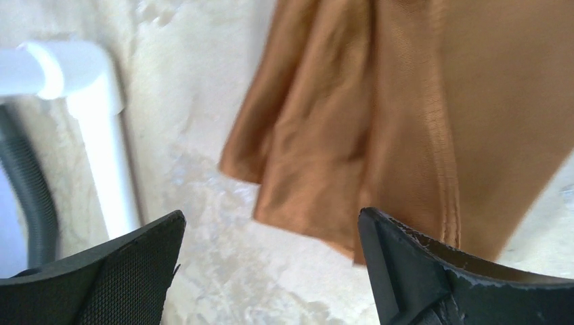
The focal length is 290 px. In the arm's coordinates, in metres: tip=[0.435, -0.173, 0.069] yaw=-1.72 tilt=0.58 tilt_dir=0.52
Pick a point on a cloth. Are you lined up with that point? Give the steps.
Cloth: at (405, 118)
Where the gripper would land: (302, 183)
Gap right in the image ≈ 0.055 m
Gap up in the image ≈ 0.047 m
Image right, in the arm's axes = (cos(yaw), sin(yaw)) = (cos(-1.72), sin(-1.72)) = (-0.149, -0.989)
Image up, in the arm's axes = (-sin(yaw), cos(yaw)) = (0.989, -0.149)
Move = gap right × image right + gap up × image up = 0.055 × (-0.149, -0.989) + 0.047 × (0.989, -0.149) = (0.038, -0.061) m
New position = tip + move = (0.435, -0.173) + (0.038, -0.061) = (0.473, -0.234) m
Distance to move = √(0.038² + (-0.061)²) = 0.072 m
Lined up (within 0.02 m)? 0.072 ≥ 0.02, so no
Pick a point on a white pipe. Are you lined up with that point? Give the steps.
White pipe: at (72, 64)
Where the gripper would land: (302, 183)
Gap right in the image ≈ -0.144 m
Gap up in the image ≈ 0.068 m
Image right, in the arm's axes = (cos(yaw), sin(yaw)) = (cos(-1.72), sin(-1.72)) = (-0.149, -0.989)
Image up, in the arm's axes = (-sin(yaw), cos(yaw)) = (0.989, -0.149)
Move = gap right × image right + gap up × image up = -0.144 × (-0.149, -0.989) + 0.068 × (0.989, -0.149) = (0.089, 0.132) m
New position = tip + move = (0.435, -0.173) + (0.089, 0.132) = (0.524, -0.041) m
Distance to move = √(0.089² + 0.132²) = 0.159 m
Lined up (within 0.02 m)? 0.159 ≥ 0.02, so no
